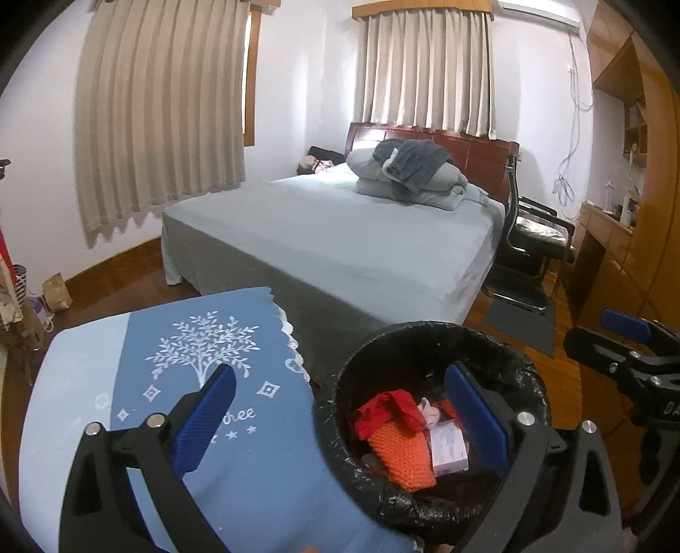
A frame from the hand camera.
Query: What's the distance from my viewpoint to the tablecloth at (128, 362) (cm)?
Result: 32.6 cm
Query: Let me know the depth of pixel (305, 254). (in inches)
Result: 31.2 in
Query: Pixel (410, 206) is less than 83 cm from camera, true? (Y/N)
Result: N
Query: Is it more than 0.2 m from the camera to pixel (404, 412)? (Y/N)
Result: Y
